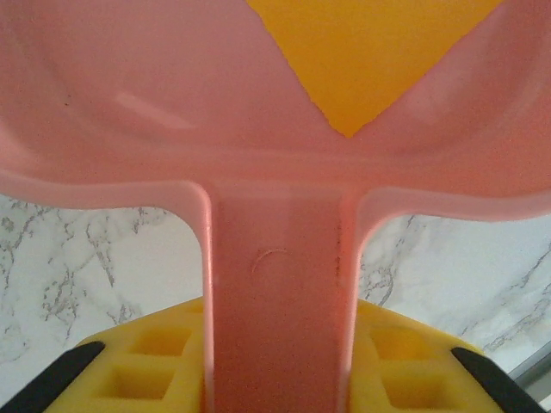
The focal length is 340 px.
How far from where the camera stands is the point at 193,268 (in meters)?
0.130

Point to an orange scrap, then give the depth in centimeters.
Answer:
(370, 52), 8.8 centimeters

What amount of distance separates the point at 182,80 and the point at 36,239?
8.3cm

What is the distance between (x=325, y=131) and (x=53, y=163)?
65 mm

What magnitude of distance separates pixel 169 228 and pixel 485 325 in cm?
14.7

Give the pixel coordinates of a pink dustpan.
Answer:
[275, 172]

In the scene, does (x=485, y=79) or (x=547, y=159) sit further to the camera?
(x=485, y=79)

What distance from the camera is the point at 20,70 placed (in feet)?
0.249

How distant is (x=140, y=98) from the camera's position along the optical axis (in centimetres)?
8.9

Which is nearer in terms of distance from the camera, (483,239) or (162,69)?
(162,69)

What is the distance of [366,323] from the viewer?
72 millimetres

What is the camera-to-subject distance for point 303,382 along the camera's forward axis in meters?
0.062

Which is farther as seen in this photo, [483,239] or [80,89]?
[483,239]

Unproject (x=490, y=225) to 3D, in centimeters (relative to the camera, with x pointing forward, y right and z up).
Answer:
(12.6, 8.2, -0.8)

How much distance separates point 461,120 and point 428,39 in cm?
2.3

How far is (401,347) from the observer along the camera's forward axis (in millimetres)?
70

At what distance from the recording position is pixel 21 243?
0.121m

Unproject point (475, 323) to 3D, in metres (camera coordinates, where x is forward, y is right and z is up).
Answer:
(0.152, 0.092, -0.054)

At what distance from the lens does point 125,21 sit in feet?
0.276
